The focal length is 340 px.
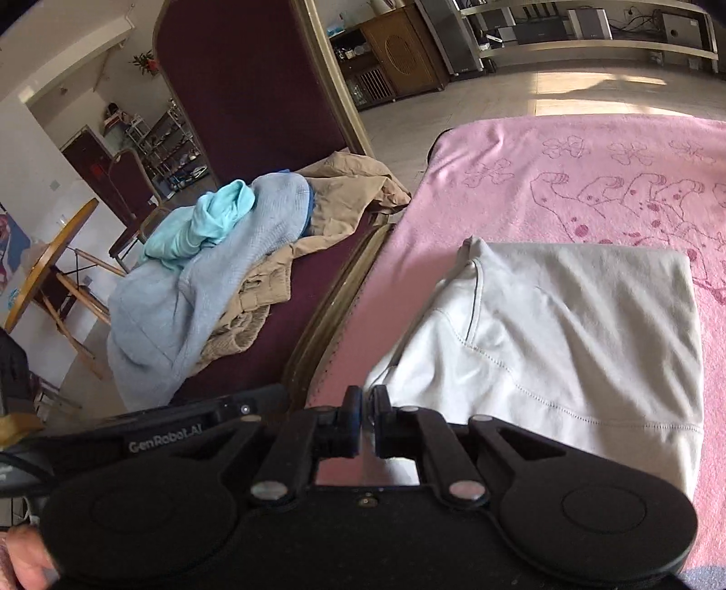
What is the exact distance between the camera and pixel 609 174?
28.9 cm

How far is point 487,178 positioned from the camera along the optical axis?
37.7cm

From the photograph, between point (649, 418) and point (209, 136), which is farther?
point (209, 136)

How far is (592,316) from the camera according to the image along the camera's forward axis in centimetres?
20.5

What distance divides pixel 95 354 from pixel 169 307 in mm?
2679

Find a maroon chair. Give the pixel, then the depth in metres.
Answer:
[254,91], 0.402 metres

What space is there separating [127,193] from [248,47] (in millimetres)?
2228

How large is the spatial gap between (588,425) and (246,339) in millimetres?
276

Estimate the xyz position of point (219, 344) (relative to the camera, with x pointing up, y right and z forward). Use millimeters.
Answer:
(-27, -130, 273)

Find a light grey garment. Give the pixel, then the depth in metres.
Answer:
[567, 327], 0.204 metres

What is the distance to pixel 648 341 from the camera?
17.6 centimetres

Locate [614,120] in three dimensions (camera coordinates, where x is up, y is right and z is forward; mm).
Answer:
(282, 358, 334)

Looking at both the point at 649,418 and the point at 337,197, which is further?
the point at 337,197

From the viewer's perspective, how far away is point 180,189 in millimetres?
3961

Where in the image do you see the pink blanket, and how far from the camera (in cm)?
(522,150), 38.3 cm

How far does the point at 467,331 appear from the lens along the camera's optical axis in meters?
0.198

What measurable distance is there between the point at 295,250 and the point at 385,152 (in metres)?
1.412

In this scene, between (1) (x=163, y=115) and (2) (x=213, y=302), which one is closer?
(2) (x=213, y=302)

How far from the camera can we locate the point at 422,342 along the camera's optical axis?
6.80 inches

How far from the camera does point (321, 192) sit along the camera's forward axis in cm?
36.6
